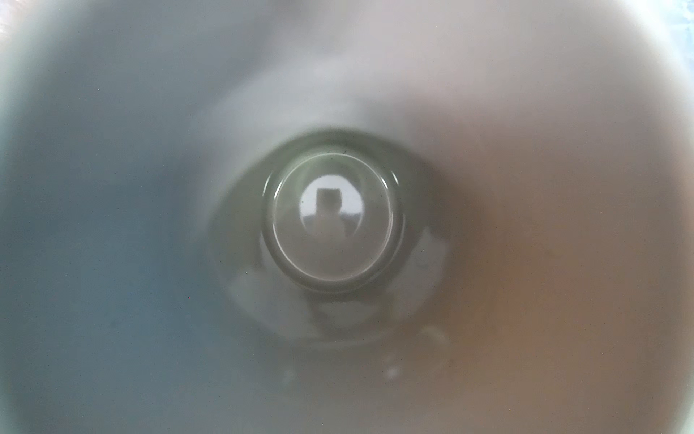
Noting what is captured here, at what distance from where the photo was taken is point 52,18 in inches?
1.86

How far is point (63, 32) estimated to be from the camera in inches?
1.93

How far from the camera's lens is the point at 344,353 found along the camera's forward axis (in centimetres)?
8.3

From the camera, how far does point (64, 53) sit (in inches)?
1.97
